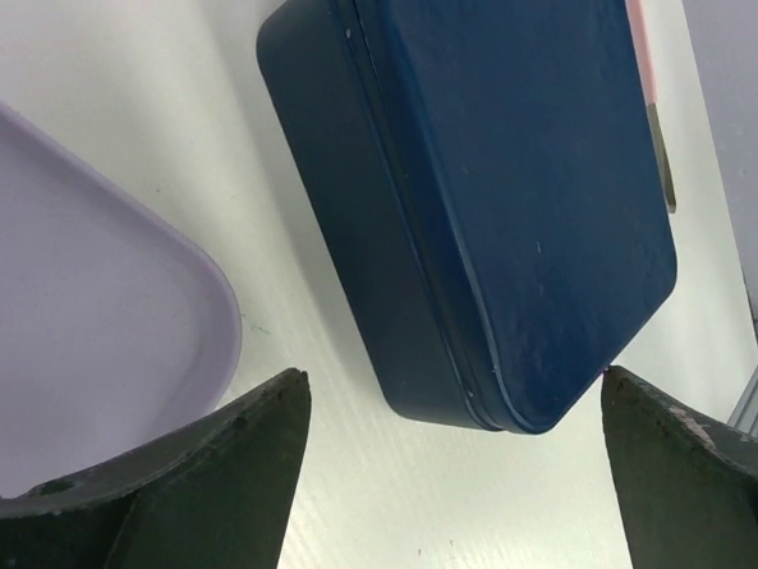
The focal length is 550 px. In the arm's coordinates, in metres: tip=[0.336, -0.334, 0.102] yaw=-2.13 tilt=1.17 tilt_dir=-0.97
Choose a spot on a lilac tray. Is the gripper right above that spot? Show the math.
Lilac tray: pixel (78, 329)
Going straight down, the gripper lands at: (293, 378)
Offset right in the image ≈ -0.072 m
Offset up in the image ≈ 0.015 m
Image right, in the arm's axes = (cos(yaw), sin(yaw)) = (cos(-2.13), sin(-2.13)) = (-0.531, -0.848)
Image up, in the arm's axes = (-sin(yaw), cos(yaw)) = (0.848, -0.531)
Move = offset right × image right + offset up × image up = -0.072 × (-0.531, -0.848) + 0.015 × (0.848, -0.531) = (0.051, 0.053) m
Goal = tip + move = (0.336, -0.334) + (0.051, 0.053) = (0.387, -0.281) m
Length of the move = √(0.051² + 0.053²) = 0.074 m
Lined up (within 0.02 m)? 0.074 ≥ 0.02, so no
